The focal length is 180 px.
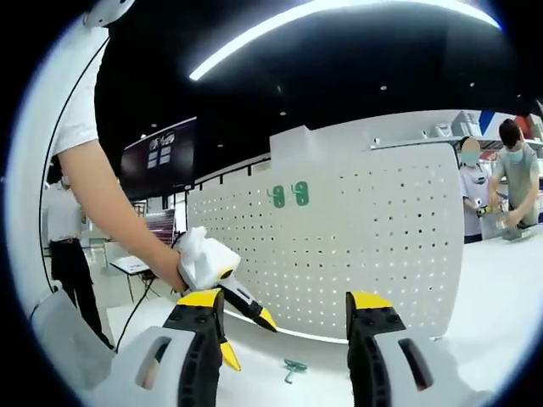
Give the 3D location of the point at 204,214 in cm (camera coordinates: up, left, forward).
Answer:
(-1.6, 22.2, 49.5)

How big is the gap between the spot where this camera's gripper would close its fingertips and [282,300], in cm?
27.3

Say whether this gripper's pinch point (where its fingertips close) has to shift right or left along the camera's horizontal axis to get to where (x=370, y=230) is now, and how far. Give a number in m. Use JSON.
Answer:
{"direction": "right", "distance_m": 0.137}

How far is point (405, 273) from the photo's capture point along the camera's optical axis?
234mm

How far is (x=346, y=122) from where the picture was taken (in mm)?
2637

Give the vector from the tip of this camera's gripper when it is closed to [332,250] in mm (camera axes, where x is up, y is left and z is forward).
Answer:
(-20, -80, 177)

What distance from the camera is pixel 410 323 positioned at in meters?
0.215

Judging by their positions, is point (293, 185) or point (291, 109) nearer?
point (293, 185)

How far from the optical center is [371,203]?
0.888 feet

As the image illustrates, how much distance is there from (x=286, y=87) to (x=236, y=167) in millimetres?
2589

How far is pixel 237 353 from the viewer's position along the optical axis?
272mm

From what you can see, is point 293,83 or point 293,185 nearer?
point 293,185

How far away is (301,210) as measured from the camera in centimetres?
33.6

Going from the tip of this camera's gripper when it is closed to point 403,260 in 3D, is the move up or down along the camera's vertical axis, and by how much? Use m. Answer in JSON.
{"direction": "down", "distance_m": 0.031}

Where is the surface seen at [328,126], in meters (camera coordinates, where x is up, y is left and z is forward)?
(1.414, -0.832, 2.801)

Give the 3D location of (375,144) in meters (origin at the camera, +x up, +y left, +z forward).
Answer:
(0.803, -1.188, 1.929)

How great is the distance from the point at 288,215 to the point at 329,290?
0.166 meters

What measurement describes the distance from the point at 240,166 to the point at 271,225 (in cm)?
413.1

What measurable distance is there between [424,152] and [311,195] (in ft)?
0.735

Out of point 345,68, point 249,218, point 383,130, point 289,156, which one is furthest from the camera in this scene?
point 289,156

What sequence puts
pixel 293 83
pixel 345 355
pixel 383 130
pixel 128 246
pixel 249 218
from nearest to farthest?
pixel 128 246, pixel 345 355, pixel 249 218, pixel 293 83, pixel 383 130

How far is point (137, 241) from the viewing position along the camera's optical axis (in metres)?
0.203

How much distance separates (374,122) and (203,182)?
15.548ft

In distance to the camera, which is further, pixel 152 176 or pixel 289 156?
pixel 289 156

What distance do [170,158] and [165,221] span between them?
31.6cm

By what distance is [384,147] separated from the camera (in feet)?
6.144

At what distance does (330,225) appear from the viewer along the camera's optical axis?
12.09 inches
